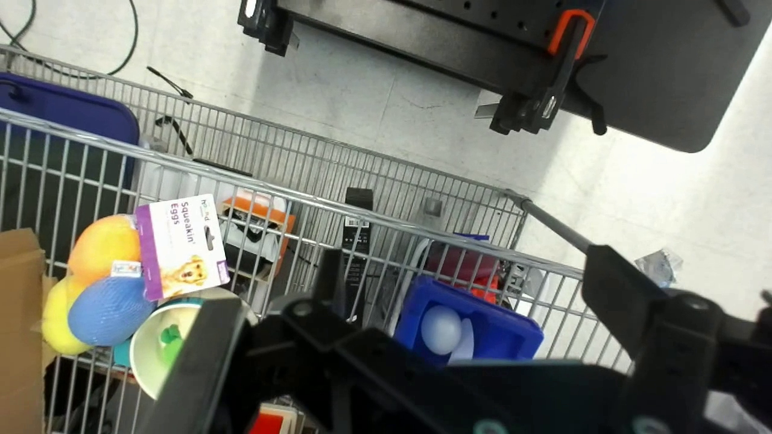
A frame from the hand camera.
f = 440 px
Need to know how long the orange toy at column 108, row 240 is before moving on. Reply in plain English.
The object referred to as the orange toy at column 108, row 240 is roughly 0.074 metres long.
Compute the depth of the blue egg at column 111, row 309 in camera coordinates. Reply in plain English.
Judging by eye, the blue egg at column 111, row 309 is 0.403 metres from the camera.
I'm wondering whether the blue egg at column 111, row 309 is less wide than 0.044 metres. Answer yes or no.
no
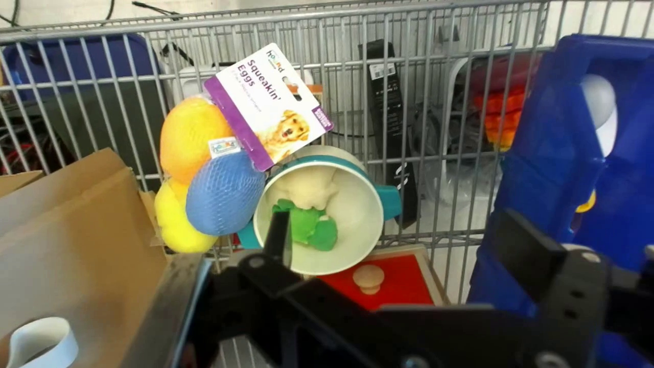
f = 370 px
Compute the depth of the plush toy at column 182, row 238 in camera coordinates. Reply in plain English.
Judging by eye, the plush toy at column 182, row 238 is 0.353 metres from the camera.
